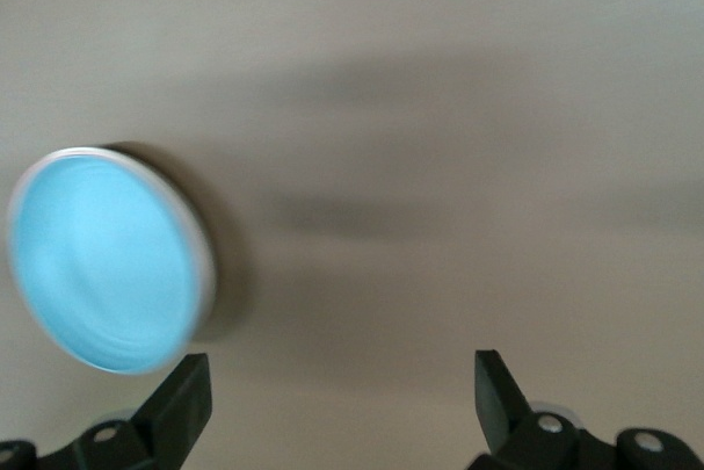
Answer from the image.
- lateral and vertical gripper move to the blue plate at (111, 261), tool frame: Left 21.6 centimetres and down 2.6 centimetres.
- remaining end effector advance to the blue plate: 22.6 centimetres.
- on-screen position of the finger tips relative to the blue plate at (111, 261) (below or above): Below.
